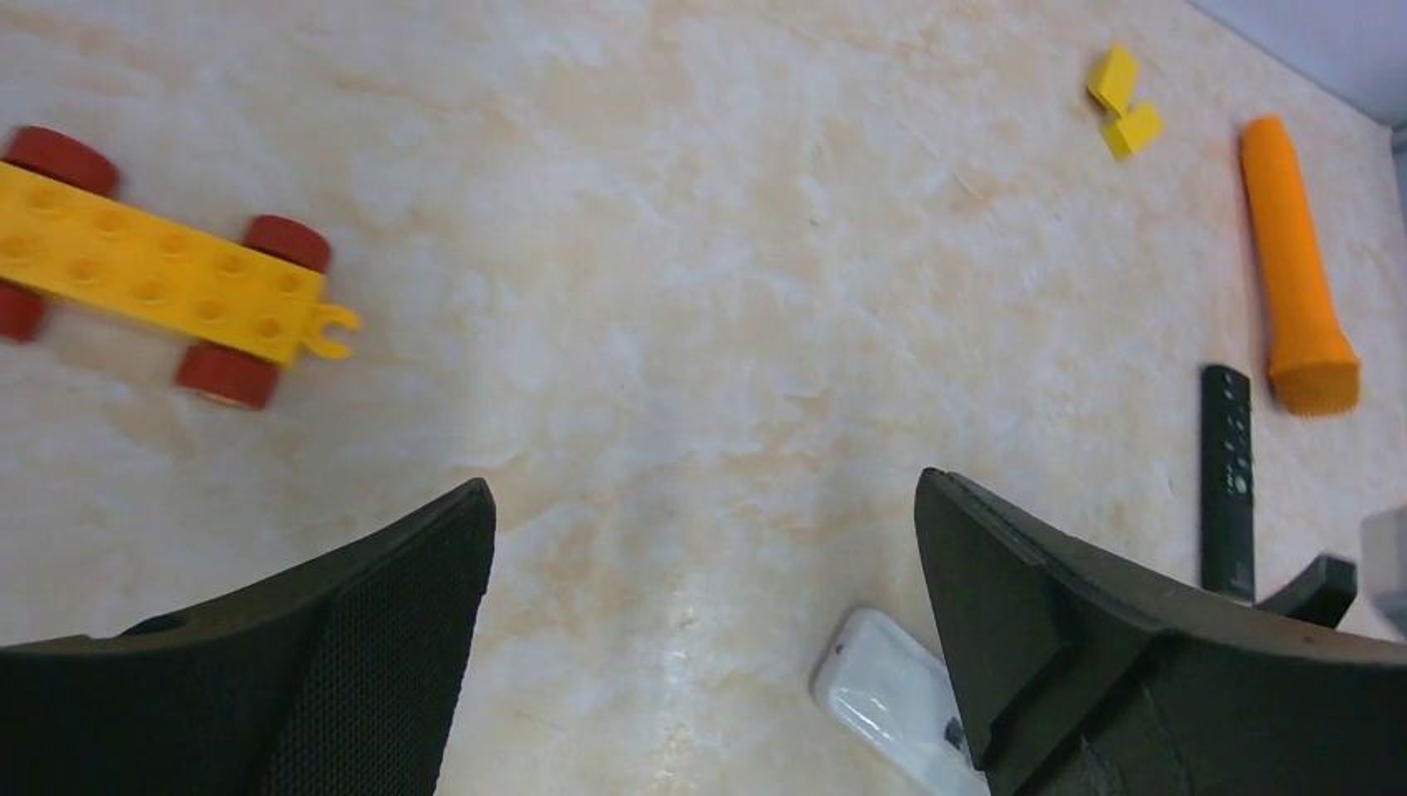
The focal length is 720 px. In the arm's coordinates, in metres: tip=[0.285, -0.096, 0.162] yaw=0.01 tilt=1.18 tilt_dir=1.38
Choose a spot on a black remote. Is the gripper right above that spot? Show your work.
Black remote: pixel (1228, 488)
Spot straight below the gripper: (552, 539)
Offset right in the image ≈ 0.419 m
Offset up in the image ≈ 0.043 m
Image right, in the arm's axes = (cos(yaw), sin(yaw)) = (cos(0.01), sin(0.01)) = (1.000, 0.010)
Image up, in the arm's axes = (-sin(yaw), cos(yaw)) = (-0.010, 1.000)
Move = offset right × image right + offset up × image up = 0.419 × (1.000, 0.010) + 0.043 × (-0.010, 1.000) = (0.419, 0.047) m
New position = tip + move = (0.285, -0.096) + (0.419, 0.047) = (0.704, -0.049) m
Length of the move = √(0.419² + 0.047²) = 0.422 m
Lined up (within 0.02 m)? 0.422 ≥ 0.02, so no
